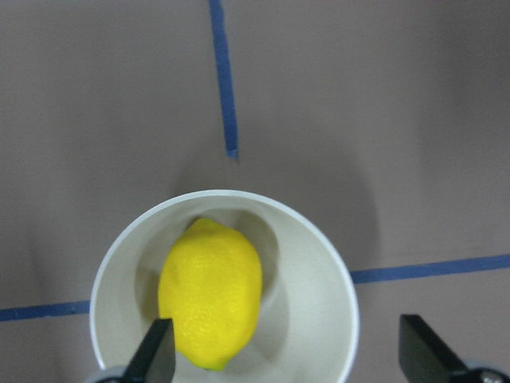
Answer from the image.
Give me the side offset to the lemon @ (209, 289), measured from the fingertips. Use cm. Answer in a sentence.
Centering the tool tip on the lemon @ (209, 289) calls for a sideways translation of 4.0 centimeters left.
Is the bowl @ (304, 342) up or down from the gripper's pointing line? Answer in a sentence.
In the tool frame, pointing straight at the bowl @ (304, 342) requires the gripper to move down.
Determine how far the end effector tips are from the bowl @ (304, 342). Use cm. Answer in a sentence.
Measured at the fingertips, my distance to the bowl @ (304, 342) is 10.1 centimeters.
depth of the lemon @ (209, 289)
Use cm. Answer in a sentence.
Relative to the camera, the lemon @ (209, 289) sits at a depth of 21.9 centimeters.
